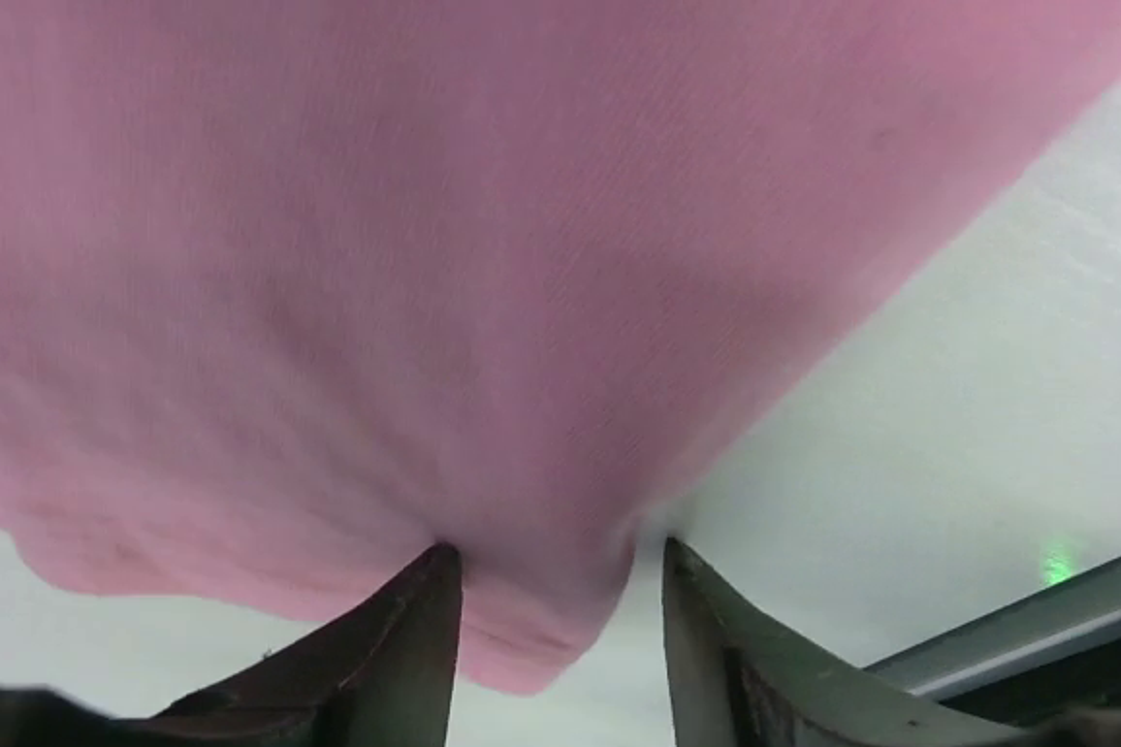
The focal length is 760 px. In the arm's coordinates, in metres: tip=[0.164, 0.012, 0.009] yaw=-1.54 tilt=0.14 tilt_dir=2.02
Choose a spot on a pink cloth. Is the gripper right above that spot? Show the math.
Pink cloth: pixel (307, 290)
Going straight down, the gripper lands at: (557, 564)
Gap right in the picture ~ -0.031 m
Gap up in the picture ~ 0.067 m
Picture right, in the arm's axes = (cos(yaw), sin(yaw)) = (cos(-1.54), sin(-1.54)) = (0.031, -1.000)
Picture up, in the arm's axes = (-sin(yaw), cos(yaw)) = (1.000, 0.031)
Move = gap right * picture right + gap up * picture up = -0.031 * (0.031, -1.000) + 0.067 * (1.000, 0.031) = (0.066, 0.033) m
Goal = tip + move = (0.164, 0.012) + (0.066, 0.033) = (0.230, 0.045) m
Distance to move = sqrt(0.066**2 + 0.033**2) = 0.074 m
Lined up (within 0.02 m)? 0.074 >= 0.02, so no
